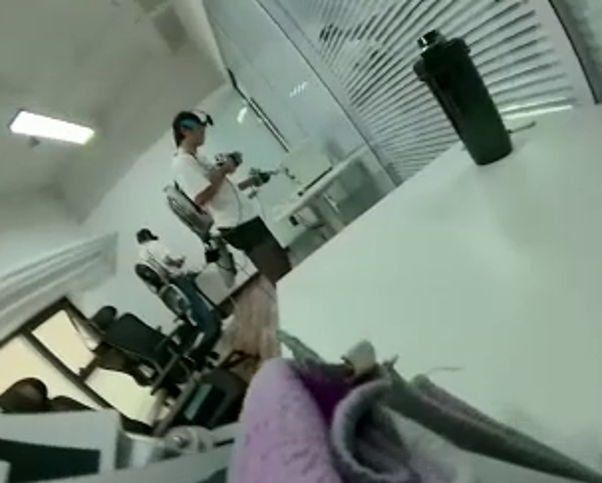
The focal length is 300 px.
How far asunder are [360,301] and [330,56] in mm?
1067

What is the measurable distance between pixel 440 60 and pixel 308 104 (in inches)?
57.84

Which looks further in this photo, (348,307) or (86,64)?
(86,64)

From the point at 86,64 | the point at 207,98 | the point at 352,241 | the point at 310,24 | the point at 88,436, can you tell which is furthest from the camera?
the point at 207,98

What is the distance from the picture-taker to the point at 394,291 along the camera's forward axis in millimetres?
305

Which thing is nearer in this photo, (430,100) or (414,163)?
(430,100)

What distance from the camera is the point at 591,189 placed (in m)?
0.205

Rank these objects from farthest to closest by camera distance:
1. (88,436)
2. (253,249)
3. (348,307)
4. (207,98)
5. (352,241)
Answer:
1. (207,98)
2. (253,249)
3. (352,241)
4. (348,307)
5. (88,436)

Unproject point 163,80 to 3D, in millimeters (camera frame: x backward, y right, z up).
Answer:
(-3591, -1763, 2090)

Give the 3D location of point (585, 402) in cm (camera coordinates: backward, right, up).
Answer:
(-9.6, 13.9, -7.5)

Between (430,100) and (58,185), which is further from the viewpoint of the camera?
(58,185)

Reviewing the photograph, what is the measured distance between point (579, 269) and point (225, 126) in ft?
13.106

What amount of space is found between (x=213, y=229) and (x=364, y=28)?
1.479 meters

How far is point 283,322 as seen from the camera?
1.431ft

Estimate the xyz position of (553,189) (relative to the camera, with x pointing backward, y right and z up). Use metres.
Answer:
(-0.246, 0.251, 0.061)

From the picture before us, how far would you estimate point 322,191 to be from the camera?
1.823 m

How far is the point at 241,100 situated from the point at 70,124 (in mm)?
2012

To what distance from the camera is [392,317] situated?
10.64 inches

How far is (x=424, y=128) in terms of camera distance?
0.871 meters

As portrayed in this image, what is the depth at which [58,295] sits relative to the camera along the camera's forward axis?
3.141 m

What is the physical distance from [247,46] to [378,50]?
1.490m

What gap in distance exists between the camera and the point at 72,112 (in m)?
3.066

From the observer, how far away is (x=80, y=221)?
382.9 cm
